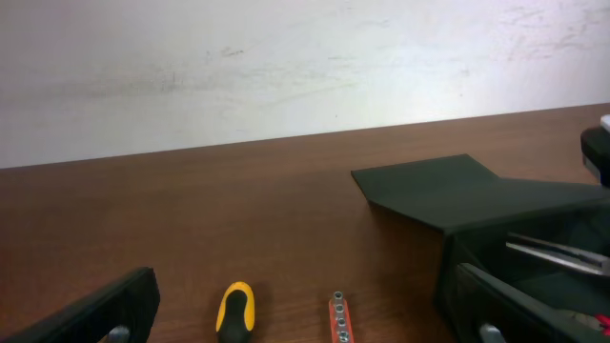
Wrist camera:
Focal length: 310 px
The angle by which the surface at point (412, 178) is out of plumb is 90°.
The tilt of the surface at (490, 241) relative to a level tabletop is 84°.
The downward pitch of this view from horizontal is 30°.
